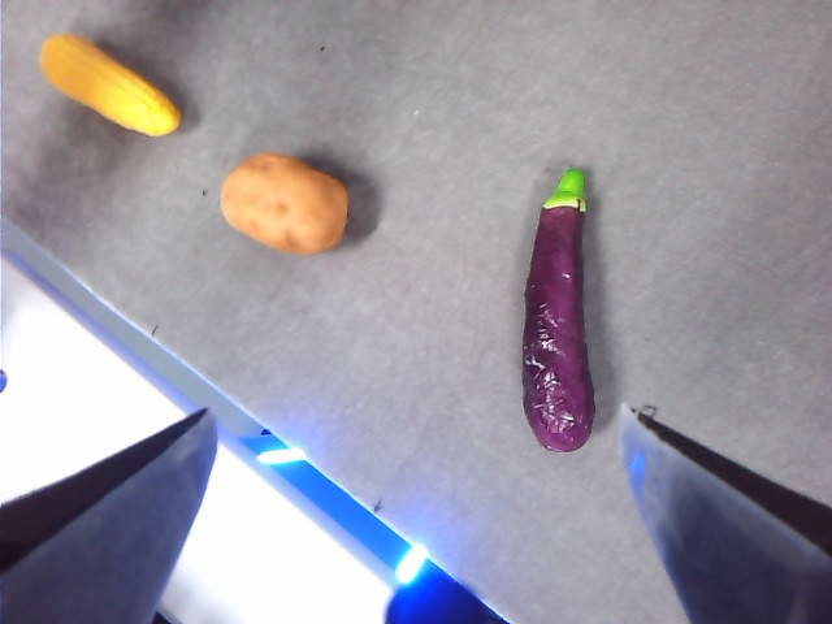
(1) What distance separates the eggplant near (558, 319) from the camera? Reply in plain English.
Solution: 34.2 cm from the camera.
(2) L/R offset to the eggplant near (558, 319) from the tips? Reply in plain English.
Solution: About 7.7 cm right.
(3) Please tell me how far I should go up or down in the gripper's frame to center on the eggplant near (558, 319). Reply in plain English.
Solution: Move 5.6 cm down.
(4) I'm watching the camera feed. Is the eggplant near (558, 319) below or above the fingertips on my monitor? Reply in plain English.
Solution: In the camera image, the eggplant near (558, 319) is above the fingertips.
